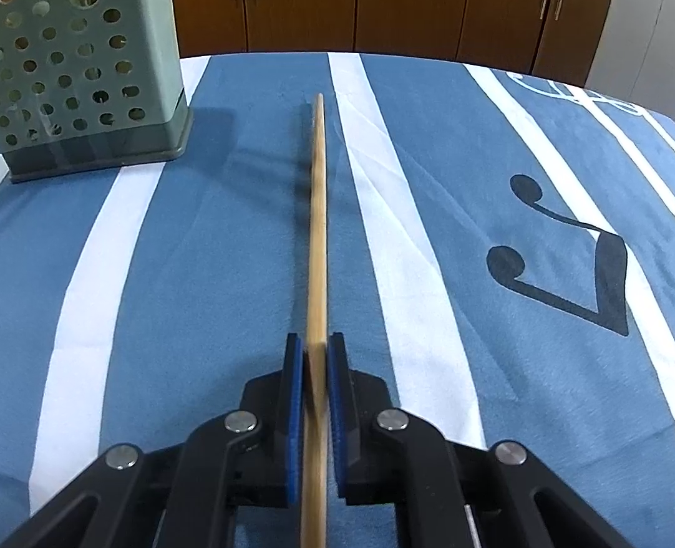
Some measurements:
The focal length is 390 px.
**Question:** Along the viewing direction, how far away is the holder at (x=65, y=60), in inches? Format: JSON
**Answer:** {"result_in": 5.1}

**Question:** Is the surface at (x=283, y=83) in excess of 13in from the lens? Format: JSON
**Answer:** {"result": false}

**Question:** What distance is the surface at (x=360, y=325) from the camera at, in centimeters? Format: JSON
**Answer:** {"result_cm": 14.0}

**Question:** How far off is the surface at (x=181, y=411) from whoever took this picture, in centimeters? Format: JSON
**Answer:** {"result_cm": 11.4}

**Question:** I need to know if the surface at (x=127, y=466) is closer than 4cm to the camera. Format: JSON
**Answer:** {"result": false}

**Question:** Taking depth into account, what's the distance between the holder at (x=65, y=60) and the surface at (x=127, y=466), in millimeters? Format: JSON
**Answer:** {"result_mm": 183}

